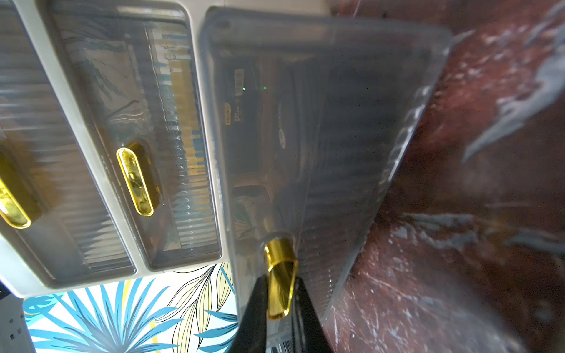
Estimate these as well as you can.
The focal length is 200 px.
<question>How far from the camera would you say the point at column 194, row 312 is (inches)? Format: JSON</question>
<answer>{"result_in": 27.1}</answer>
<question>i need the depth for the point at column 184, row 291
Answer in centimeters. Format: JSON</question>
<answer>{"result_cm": 69.7}</answer>
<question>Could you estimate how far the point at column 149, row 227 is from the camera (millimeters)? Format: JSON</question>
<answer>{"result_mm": 196}</answer>
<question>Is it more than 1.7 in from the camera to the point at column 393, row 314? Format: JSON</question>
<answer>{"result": true}</answer>
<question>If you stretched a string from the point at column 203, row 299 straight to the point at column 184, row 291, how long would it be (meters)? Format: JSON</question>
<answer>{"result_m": 0.073}</answer>
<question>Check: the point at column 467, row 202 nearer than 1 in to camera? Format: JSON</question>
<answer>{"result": false}</answer>
